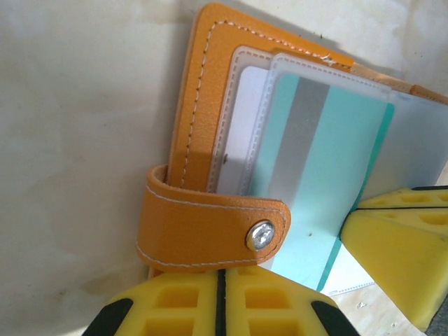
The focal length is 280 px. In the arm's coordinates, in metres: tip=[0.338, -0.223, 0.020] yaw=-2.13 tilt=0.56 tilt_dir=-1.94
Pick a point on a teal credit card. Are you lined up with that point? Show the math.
Teal credit card: at (319, 146)
Spot straight below the gripper: (211, 259)
Gap right in the picture ≈ 0.035 m
Gap up in the picture ≈ 0.041 m
Picture right, in the arm's axes = (cos(yaw), sin(yaw)) = (cos(-2.13), sin(-2.13)) = (-0.531, -0.848)
Picture up, in the arm's axes = (-sin(yaw), cos(yaw)) = (0.848, -0.531)
Move = gap right · picture right + gap up · picture up = 0.035 · (-0.531, -0.848) + 0.041 · (0.848, -0.531) = (0.016, -0.051) m
Target = tip + move = (0.338, -0.223) + (0.016, -0.051) = (0.354, -0.274) m
Length of the move = √(0.016² + (-0.051)²) = 0.053 m
Lined up (within 0.02 m)? 0.053 ≥ 0.02, so no
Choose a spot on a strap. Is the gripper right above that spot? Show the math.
Strap: at (192, 231)
Spot straight below the gripper: (211, 259)
Gap right in the picture ≈ -0.016 m
Gap up in the picture ≈ 0.027 m
Picture right, in the arm's axes = (cos(yaw), sin(yaw)) = (cos(-2.13), sin(-2.13)) = (-0.531, -0.848)
Picture up, in the arm's axes = (-sin(yaw), cos(yaw)) = (0.848, -0.531)
Move = gap right · picture right + gap up · picture up = -0.016 · (-0.531, -0.848) + 0.027 · (0.848, -0.531) = (0.031, -0.001) m
Target = tip + move = (0.338, -0.223) + (0.031, -0.001) = (0.369, -0.224) m
Length of the move = √(0.031² + (-0.001)²) = 0.031 m
Lined up (within 0.02 m)? 0.031 ≥ 0.02, so no
